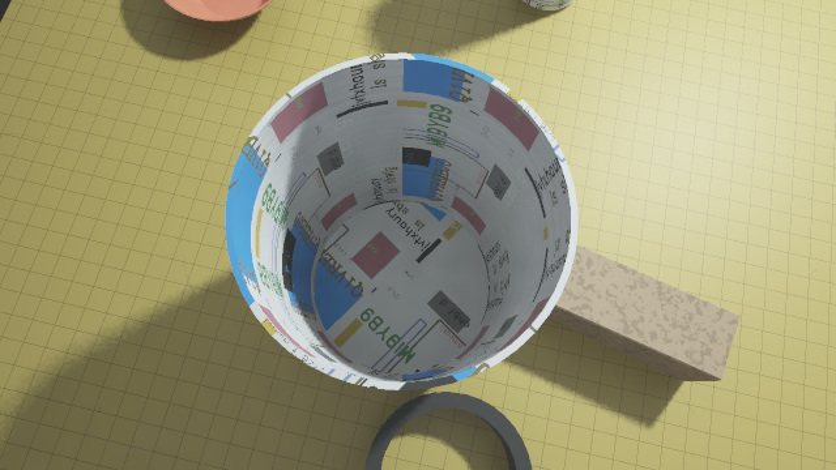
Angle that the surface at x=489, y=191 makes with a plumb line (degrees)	2
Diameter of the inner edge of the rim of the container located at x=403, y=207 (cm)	12.3
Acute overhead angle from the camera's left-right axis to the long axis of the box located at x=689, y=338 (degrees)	24
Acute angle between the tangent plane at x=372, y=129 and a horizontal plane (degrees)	89
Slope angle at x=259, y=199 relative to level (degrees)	90
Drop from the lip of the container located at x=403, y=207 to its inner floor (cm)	15.7
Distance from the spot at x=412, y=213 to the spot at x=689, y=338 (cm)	18.0
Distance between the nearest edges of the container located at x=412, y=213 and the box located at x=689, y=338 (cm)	1.5
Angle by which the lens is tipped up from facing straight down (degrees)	15
